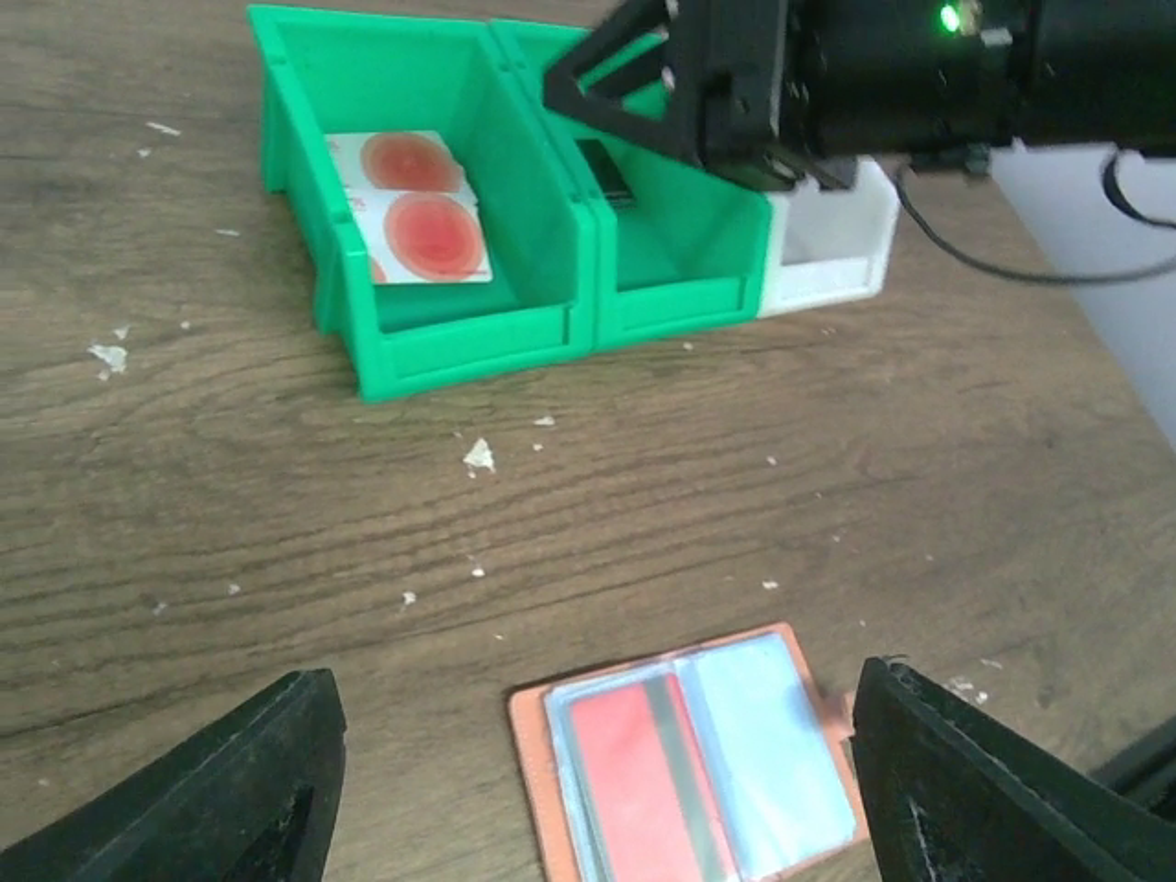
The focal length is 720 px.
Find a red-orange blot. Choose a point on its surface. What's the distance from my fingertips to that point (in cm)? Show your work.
Where the fingertips would meet: at (599, 709), depth ≈ 9.5 cm
Red-orange blot: at (401, 160), depth ≈ 39.2 cm
Forward = object depth - fingertip depth = 39.2 - 9.5 = 29.7 cm
Right of the fingertips ≈ -10.7 cm
Down from the fingertips ≈ -19.2 cm
Distance = √(forward² + right² + down²) = √(29.7² + (-10.7)² + (-19.2)²) = 36.9 cm
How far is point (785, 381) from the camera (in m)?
0.463
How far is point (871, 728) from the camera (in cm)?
8.9
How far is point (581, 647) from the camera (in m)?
0.329
